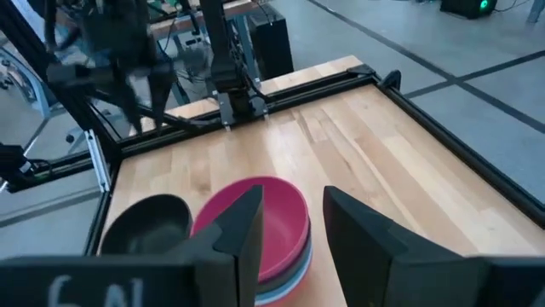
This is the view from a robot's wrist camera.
Q: What's the depth to the point at 461,109? No need to be exact. Reply in plain English.
A: Around 1.9 m.
Q: The point at 56,216 is how far from the camera? No need to be exact. Reply in plain English.
A: 2.0 m.
Q: Is the distance from the camera to the point at 403,36 greater than the distance to the point at 410,68? Return a boolean.
A: true
Q: Looking at this photo, what's the depth of the point at 92,107? No need to be exact. Reply in plain English.
A: Approximately 0.6 m.
Q: For this image, determine the depth of the point at 74,182. No need to be exact. Reply in plain English.
A: Looks like 2.2 m.
Q: Camera distance of the point at 376,119? No need to be exact. Reply in plain English.
A: It's 0.7 m away.
Q: Tell me the distance between the point at 410,68 and the point at 56,216. No need to be exact. Reply in plain English.
A: It's about 3.1 m.
